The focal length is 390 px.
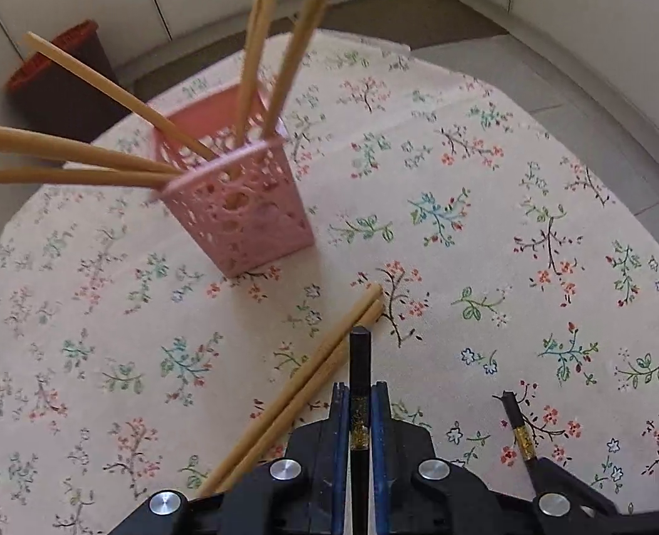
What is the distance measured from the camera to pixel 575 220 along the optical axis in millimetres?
244

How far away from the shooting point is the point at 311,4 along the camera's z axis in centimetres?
12.2

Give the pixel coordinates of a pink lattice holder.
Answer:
(243, 203)

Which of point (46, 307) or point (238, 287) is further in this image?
point (46, 307)

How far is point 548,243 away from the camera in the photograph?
0.24 metres

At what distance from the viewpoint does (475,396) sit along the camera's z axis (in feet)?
0.66

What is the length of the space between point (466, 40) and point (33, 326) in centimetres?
103.7

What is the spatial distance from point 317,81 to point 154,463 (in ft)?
1.17

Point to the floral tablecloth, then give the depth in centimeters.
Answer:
(520, 279), 23.0 centimeters

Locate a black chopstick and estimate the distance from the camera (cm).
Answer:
(360, 493), 10.7 cm

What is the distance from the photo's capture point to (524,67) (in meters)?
0.75

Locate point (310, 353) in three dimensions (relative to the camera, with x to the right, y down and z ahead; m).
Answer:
(-0.012, 0.052, 0.229)

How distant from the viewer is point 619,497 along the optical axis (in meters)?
0.15

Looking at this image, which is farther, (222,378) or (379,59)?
(379,59)

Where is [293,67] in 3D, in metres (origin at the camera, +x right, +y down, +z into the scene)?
(-0.016, -0.084, 0.147)

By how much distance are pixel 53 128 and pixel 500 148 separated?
2.977ft

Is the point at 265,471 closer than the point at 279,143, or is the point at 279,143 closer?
the point at 265,471

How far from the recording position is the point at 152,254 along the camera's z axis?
0.29 metres

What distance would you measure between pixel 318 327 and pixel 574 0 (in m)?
0.84

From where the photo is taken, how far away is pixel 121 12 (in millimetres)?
742
